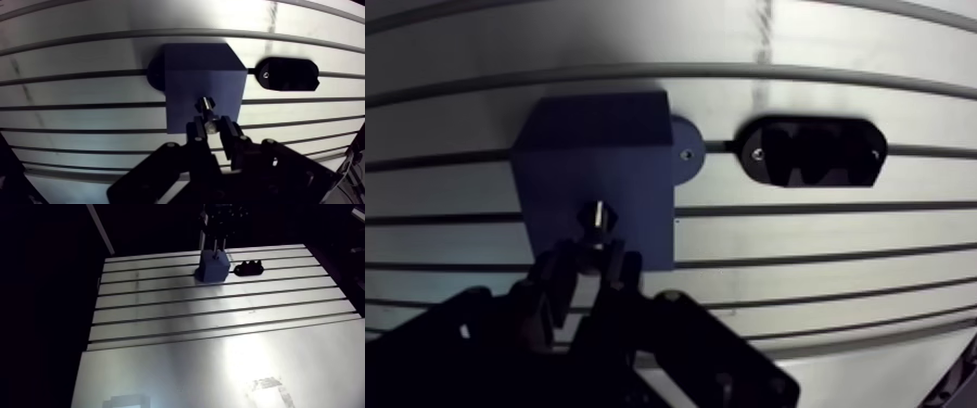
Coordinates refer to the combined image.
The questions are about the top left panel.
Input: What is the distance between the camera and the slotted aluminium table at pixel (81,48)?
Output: Looks like 227 millimetres.
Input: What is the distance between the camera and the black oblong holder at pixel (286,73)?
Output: Looks like 232 millimetres.
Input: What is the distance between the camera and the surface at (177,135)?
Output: Looks like 321 millimetres.
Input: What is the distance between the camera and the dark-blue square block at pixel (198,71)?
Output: Looks like 177 millimetres.
